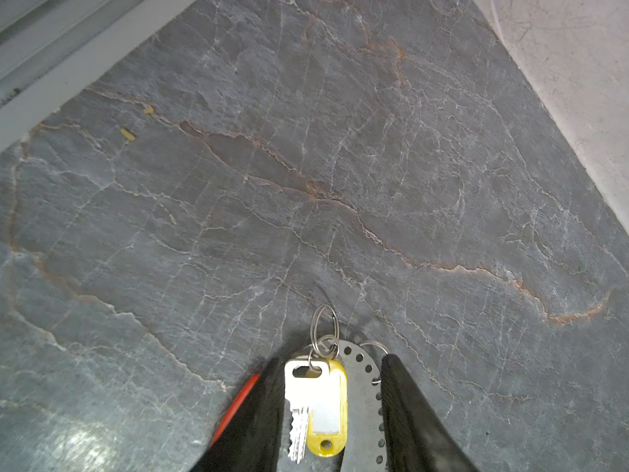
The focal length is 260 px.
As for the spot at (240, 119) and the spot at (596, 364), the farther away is the spot at (596, 364).
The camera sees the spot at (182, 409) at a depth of 0.131 meters.
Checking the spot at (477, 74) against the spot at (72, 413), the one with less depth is the spot at (72, 413).
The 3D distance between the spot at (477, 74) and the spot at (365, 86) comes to 0.090 meters.
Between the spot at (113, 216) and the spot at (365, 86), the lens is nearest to the spot at (113, 216).
